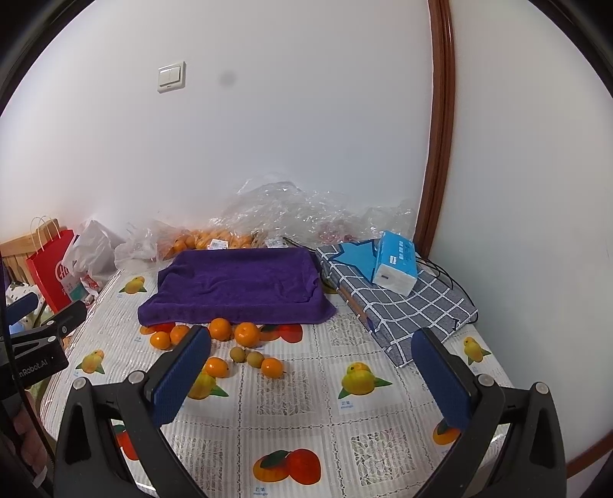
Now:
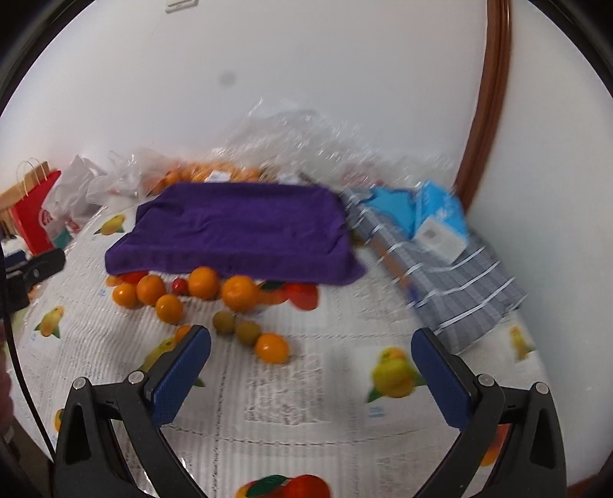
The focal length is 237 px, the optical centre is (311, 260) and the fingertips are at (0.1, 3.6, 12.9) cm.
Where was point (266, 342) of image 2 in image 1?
[267, 363]
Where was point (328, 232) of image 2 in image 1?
[306, 285]
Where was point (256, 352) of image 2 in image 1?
[261, 371]
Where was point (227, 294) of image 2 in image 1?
[238, 335]
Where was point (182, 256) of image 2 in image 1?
[202, 311]
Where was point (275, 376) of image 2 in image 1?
[275, 386]
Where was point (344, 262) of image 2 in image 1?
[319, 307]
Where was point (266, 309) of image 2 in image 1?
[266, 344]
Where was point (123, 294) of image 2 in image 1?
[159, 339]
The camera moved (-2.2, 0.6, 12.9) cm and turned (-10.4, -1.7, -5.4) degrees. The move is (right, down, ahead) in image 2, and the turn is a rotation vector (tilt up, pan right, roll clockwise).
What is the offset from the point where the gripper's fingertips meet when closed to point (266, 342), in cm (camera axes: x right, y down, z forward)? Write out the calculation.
In image 1: (267, 363)
Lens distortion: too large to triangulate
Depth ≈ 21.6 cm
Right of the camera ≈ -4.3 cm
Down from the camera ≈ 7.9 cm
From the fingertips = (right, down, depth) − fingertips = (-4.3, 7.9, 21.6) − (0.1, 3.6, 12.9) = (-4.4, 4.3, 8.7) cm
If I closed now, would that point be between the fingertips? no
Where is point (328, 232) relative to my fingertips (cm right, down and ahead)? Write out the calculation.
In image 1: (306, 285)
Lens distortion: too large to triangulate
Depth ≈ 36.9 cm
Right of the camera = (x − centre x) × depth / focal length = (328 − 311) × 36.9 / 237 = 2.6 cm
Down from the camera = (y − centre y) × depth / focal length = (232 − 260) × 36.9 / 237 = -4.4 cm
From the fingertips = (right, down, depth) − fingertips = (2.6, -4.4, 36.9) − (0.1, 3.6, 12.9) = (2.5, -8.0, 24.0) cm
If I closed now, would that point be between the fingertips? no
